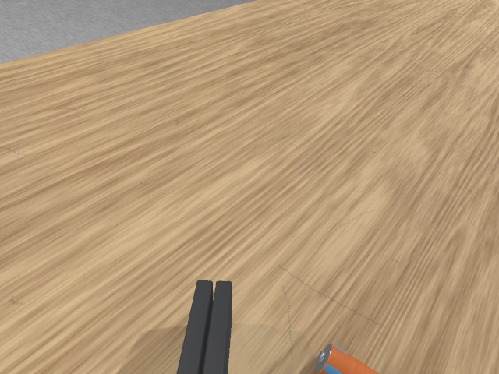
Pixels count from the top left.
Q: Based on the hand-eye camera, up or down to aim at the spot at (478, 99)?
A: up
Q: What is the distance that the fingertips are from the spot at (235, 106) (inches)? A rough figure will do.
A: 4
Q: Please report the left/right offset of the spot at (373, 181) from the gripper. [inches] A rough figure will do.
A: 3 to the right
Q: Where does the spot at (478, 99) sit, left or right, with respect to the gripper?
A: right
Q: Along the gripper's forward direction, how far do the fingertips have left to the spot at (373, 181) (inches)? A rough figure will do.
A: 3
